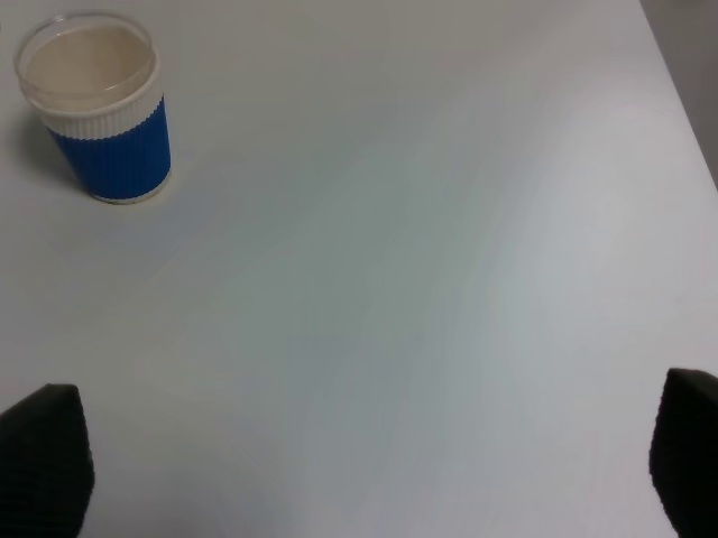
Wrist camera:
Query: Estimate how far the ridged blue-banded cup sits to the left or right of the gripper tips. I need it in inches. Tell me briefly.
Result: Roughly 6.1 in left.
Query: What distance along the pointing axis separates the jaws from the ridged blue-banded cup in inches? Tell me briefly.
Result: About 11.9 in along the axis.
